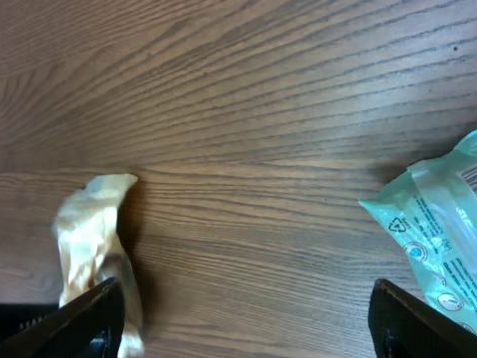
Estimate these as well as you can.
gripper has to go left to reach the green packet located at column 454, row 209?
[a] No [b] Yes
a
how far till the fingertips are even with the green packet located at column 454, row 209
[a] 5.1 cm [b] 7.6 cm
b
